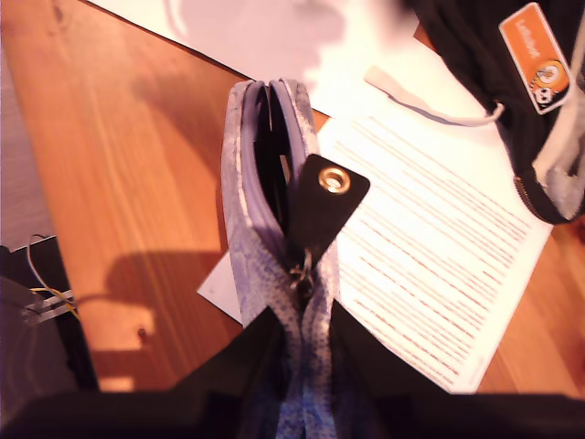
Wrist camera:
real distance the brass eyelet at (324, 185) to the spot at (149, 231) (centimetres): 21.3
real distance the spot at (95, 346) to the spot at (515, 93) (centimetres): 39.5
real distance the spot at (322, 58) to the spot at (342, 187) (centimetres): 27.8
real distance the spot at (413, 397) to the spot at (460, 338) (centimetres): 28.9
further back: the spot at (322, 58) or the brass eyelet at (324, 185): spot at (322, 58)
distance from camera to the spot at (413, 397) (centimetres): 5.8
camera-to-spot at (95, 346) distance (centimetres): 27.5
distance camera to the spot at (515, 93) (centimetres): 37.1
